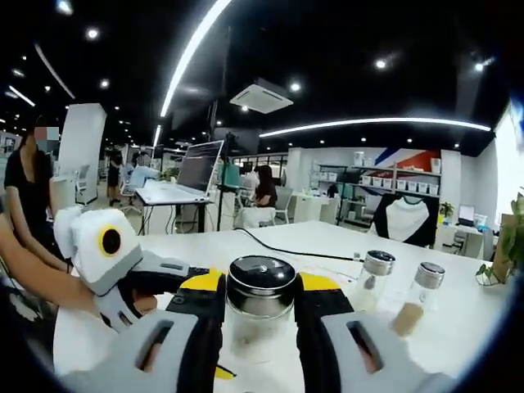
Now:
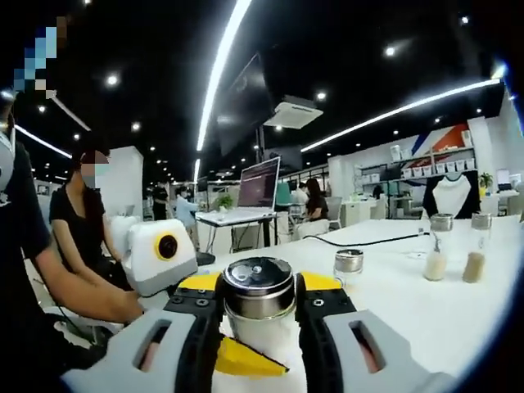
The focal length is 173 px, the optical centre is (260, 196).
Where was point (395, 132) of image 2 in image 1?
[363, 139]
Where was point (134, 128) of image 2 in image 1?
[102, 85]
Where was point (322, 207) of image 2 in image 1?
[271, 195]
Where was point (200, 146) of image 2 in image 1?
[164, 112]
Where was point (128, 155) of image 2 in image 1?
[92, 112]
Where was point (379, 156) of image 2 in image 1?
[341, 158]
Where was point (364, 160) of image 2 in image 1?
[325, 158]
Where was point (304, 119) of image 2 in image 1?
[272, 105]
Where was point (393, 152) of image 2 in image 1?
[356, 157]
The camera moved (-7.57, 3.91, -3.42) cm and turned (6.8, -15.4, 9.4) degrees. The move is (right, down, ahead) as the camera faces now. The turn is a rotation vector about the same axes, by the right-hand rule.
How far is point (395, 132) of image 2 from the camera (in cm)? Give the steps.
Same point in image 1: (363, 139)
Lens distortion: too large to triangulate
Estimated depth ≈ 368.0 cm
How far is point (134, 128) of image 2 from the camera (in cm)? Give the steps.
Same point in image 1: (102, 85)
Lens distortion: too large to triangulate
Estimated depth ≈ 305.5 cm
